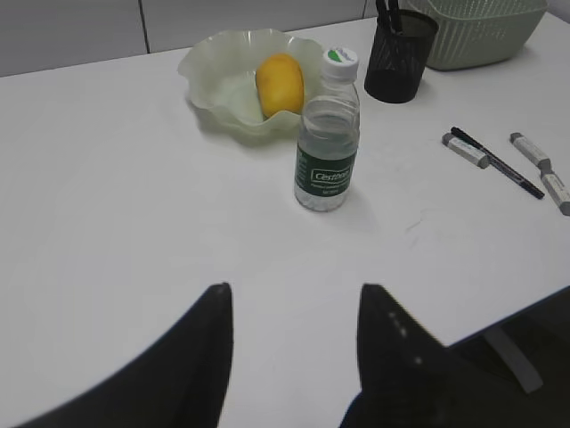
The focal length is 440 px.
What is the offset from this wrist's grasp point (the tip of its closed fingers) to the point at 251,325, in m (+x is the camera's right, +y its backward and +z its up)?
(-0.031, -0.254, -0.073)

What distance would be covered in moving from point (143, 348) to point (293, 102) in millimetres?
332

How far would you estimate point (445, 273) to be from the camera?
424 mm

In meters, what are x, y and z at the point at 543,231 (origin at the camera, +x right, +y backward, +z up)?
(0.275, -0.470, -0.035)

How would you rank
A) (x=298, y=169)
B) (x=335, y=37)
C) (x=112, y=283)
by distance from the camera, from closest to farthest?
(x=112, y=283) < (x=298, y=169) < (x=335, y=37)

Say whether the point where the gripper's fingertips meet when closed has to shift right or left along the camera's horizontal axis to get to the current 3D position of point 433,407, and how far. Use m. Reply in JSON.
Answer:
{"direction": "right", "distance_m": 0.019}

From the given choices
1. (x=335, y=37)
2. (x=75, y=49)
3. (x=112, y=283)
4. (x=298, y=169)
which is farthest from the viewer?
(x=335, y=37)

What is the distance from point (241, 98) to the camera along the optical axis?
599mm

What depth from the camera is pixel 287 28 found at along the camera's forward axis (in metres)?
0.75

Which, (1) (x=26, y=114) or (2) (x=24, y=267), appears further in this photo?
(1) (x=26, y=114)

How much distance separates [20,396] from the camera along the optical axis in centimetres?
32.5

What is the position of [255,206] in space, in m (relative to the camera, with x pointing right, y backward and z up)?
(-0.032, -0.467, -0.009)

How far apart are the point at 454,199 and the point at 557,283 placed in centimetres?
12.9

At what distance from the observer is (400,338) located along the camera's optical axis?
0.09 meters

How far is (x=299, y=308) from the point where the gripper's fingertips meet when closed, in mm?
275

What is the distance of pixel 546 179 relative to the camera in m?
0.52

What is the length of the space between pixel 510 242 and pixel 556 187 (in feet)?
0.36

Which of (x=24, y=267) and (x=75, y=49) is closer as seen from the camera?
(x=24, y=267)

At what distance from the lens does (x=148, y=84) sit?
61.2 centimetres

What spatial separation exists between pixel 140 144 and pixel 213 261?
0.640 ft

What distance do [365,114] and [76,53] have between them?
16.41 inches

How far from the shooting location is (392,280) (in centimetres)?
41.4

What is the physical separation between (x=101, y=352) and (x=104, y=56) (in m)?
0.46

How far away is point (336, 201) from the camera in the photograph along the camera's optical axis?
45.7 cm

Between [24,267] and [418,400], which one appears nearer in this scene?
[418,400]

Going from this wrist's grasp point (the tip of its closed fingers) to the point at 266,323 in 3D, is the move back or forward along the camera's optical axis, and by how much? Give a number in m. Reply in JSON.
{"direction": "forward", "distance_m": 0.256}

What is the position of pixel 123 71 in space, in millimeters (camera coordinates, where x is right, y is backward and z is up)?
(-231, -629, 180)
